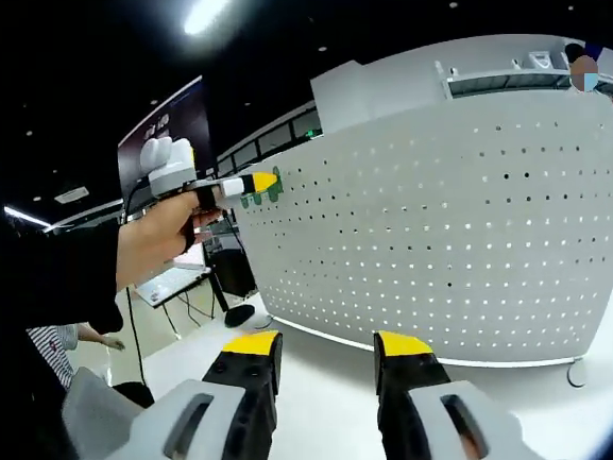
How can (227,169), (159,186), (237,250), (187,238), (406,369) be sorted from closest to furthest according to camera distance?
(406,369) < (159,186) < (187,238) < (237,250) < (227,169)

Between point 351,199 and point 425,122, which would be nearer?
point 425,122

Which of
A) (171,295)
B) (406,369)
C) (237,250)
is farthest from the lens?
(237,250)

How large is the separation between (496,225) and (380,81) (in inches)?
116.37

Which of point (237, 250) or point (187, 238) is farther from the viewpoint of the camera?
point (237, 250)

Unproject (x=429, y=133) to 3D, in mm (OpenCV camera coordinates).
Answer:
(133, -107, 204)

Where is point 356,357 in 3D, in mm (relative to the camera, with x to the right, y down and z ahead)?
(87, 230, 352)

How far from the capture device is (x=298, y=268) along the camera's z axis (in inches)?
16.52

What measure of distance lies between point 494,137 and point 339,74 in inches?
121.28

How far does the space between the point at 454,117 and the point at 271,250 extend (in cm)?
39.7

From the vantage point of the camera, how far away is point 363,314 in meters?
0.35

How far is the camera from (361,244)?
0.31 m

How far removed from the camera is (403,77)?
2.12 m

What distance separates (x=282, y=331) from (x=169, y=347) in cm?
33.8

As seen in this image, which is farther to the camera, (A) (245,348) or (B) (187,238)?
(B) (187,238)

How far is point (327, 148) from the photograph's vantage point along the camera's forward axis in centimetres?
29.9

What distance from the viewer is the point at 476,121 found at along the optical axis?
0.536 ft

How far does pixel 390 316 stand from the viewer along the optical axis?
1.022ft

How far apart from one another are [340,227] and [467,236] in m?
0.18

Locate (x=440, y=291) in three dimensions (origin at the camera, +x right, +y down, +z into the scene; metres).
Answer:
(0.172, 0.081, 0.247)

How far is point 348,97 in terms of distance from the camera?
8.308 feet

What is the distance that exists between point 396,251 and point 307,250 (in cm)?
16.0

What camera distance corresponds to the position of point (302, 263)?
0.41m
